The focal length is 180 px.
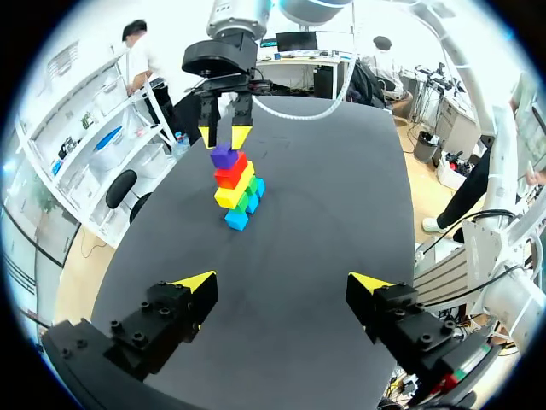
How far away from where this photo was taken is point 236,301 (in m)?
0.263

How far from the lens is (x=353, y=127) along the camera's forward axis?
1.708ft

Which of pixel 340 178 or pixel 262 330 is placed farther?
pixel 340 178

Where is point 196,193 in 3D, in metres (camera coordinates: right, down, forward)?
(-0.211, -0.039, 0.414)

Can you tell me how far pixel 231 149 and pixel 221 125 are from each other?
470mm

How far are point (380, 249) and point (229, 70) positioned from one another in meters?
0.373

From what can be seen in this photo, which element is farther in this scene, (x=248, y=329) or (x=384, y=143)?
(x=384, y=143)

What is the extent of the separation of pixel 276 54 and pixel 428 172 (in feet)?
7.945

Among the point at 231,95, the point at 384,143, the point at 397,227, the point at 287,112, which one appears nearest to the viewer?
the point at 397,227

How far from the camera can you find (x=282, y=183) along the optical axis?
1.317ft

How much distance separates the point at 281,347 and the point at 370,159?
46.7 centimetres

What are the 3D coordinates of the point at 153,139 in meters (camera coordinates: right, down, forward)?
(-1.408, -0.767, 1.516)

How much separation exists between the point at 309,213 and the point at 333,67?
238.1cm

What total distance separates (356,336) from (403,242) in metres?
0.196

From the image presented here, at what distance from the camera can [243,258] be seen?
30.7cm

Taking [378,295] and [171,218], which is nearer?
[378,295]

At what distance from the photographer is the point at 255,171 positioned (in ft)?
1.429

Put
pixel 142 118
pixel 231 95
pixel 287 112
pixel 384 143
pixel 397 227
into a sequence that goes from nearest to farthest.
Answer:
1. pixel 397 227
2. pixel 384 143
3. pixel 287 112
4. pixel 142 118
5. pixel 231 95

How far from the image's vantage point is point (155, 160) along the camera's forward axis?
1345mm

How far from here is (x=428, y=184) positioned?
1.285 meters

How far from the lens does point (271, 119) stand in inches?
23.36

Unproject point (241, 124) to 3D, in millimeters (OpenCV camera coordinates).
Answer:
(-54, -116, 223)

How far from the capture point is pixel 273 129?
1.793 feet
